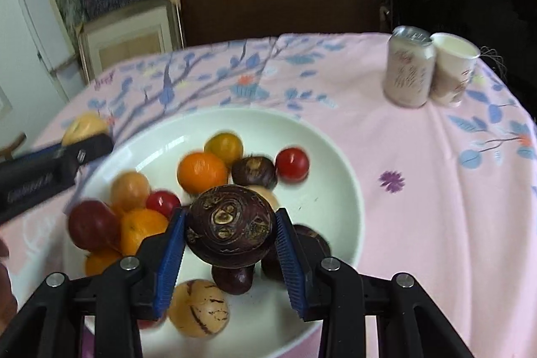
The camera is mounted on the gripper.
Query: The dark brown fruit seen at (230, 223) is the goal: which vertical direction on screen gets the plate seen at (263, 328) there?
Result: up
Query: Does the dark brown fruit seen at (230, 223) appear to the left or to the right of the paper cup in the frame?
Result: left
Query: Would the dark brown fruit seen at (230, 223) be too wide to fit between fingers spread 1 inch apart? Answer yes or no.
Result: yes
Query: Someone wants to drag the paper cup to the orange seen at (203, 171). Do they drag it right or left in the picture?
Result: left
